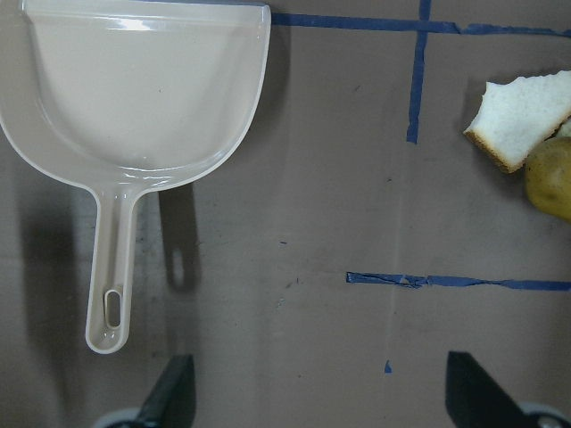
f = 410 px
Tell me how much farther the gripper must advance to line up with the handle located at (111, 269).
Still 0.172 m.

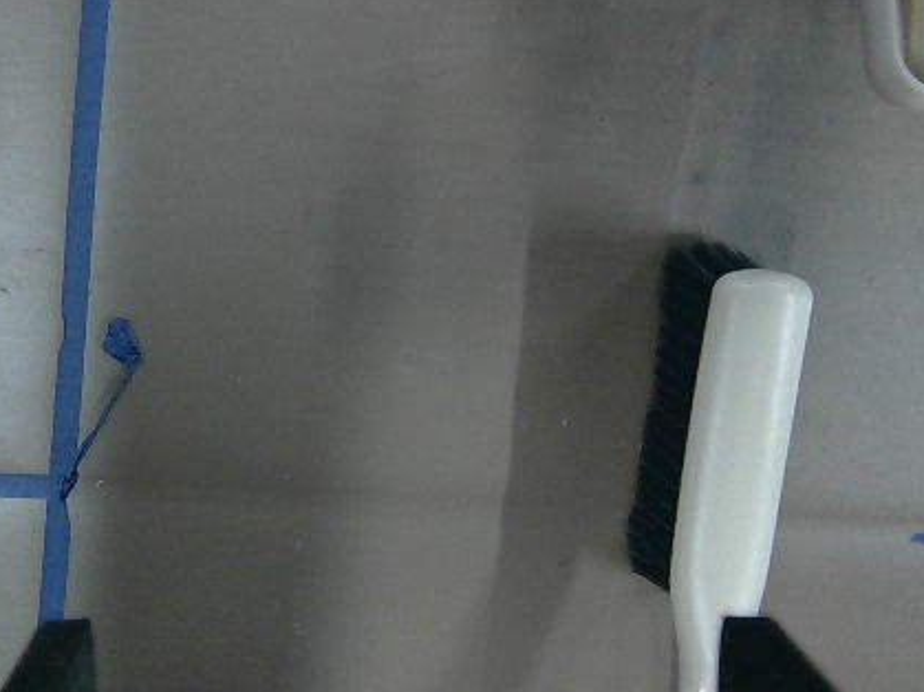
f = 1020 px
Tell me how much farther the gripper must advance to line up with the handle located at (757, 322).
Still 0.213 m.

